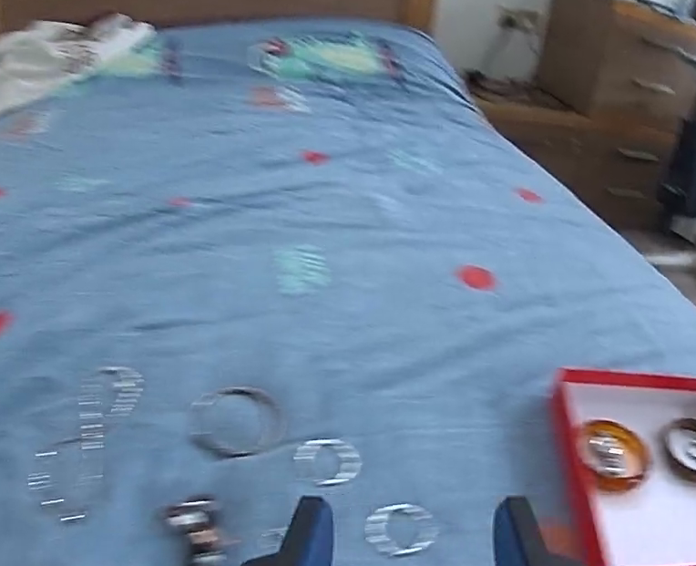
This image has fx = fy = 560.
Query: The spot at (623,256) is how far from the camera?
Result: 75.3 cm
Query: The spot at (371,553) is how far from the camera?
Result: 34.7 cm
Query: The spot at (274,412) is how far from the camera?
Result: 45.1 cm
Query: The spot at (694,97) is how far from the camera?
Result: 168.4 cm
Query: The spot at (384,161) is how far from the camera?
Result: 93.0 cm
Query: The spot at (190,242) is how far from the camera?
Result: 66.3 cm
